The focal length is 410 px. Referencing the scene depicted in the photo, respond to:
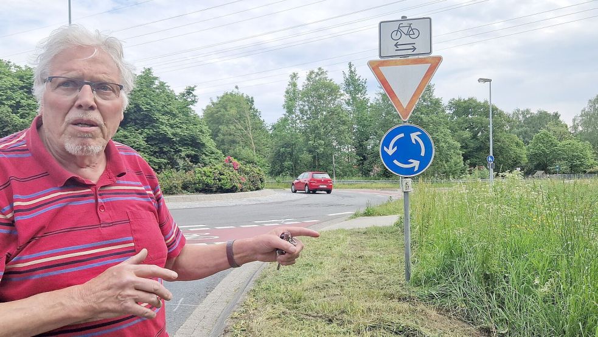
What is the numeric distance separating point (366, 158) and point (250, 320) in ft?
164

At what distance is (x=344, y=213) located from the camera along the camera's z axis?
45.7 ft

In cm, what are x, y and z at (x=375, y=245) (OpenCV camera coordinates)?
(123, 124, 654)

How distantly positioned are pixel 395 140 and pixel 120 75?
12.0 ft

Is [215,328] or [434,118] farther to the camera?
[434,118]

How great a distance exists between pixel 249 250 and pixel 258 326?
4.29 feet

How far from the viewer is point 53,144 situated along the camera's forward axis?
1.55 meters

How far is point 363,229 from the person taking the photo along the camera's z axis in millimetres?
8555

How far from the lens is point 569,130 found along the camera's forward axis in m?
78.2

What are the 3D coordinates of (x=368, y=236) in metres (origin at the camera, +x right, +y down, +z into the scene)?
(1.30, 1.27, 7.57)

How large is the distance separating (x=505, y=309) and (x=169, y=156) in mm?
21303

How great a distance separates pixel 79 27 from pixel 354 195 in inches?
959

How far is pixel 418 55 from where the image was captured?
15.9 ft

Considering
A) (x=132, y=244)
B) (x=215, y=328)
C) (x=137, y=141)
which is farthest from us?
(x=137, y=141)

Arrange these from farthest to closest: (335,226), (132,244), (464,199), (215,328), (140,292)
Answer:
1. (335,226)
2. (464,199)
3. (215,328)
4. (132,244)
5. (140,292)

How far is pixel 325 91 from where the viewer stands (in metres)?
51.3

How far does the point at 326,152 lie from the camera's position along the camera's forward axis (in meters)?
50.3

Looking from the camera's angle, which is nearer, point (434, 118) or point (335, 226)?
point (335, 226)

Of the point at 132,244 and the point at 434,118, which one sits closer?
the point at 132,244

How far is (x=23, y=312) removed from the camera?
1206 mm

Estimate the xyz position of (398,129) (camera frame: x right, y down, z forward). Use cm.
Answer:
(119, -47, 486)

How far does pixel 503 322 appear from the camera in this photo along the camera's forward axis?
3.13m

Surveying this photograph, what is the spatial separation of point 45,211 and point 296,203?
17.2 m
